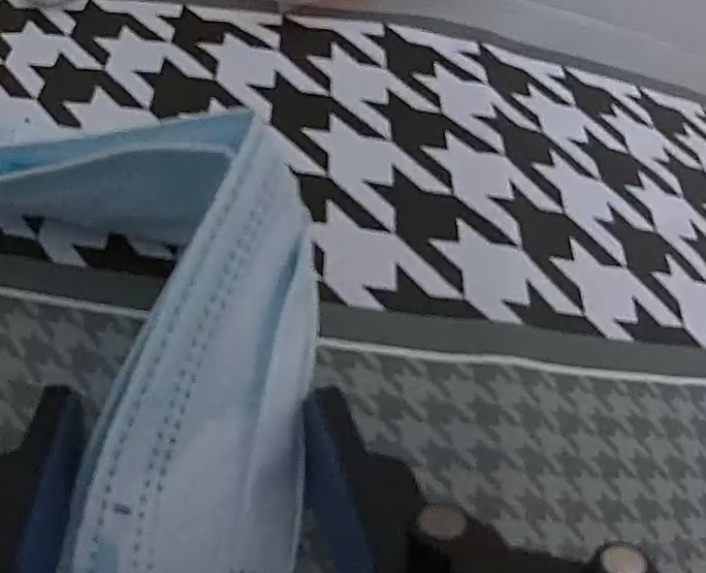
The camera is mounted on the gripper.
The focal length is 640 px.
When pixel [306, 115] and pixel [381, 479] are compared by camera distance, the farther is pixel [306, 115].
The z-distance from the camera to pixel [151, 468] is 0.09 m.
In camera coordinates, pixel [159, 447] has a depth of 0.09 m.
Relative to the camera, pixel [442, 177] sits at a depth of 0.18 m.
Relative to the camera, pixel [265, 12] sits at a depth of 0.21 m.
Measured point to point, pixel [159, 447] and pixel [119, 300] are 0.06 m apart.
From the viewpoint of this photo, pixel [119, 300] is 0.14 m away.
